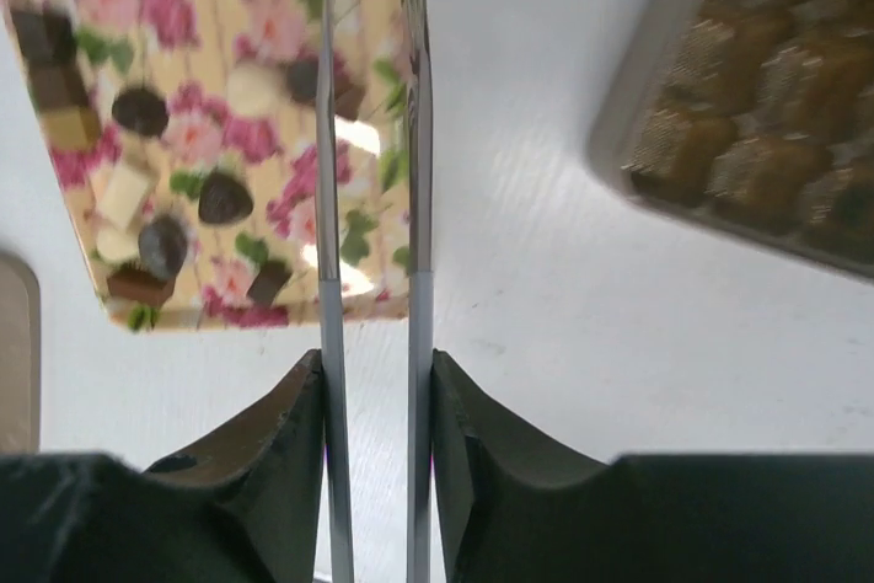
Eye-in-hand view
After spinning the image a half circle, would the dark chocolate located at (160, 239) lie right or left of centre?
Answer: Right.
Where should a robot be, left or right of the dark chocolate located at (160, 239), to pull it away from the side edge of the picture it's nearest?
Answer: Right.
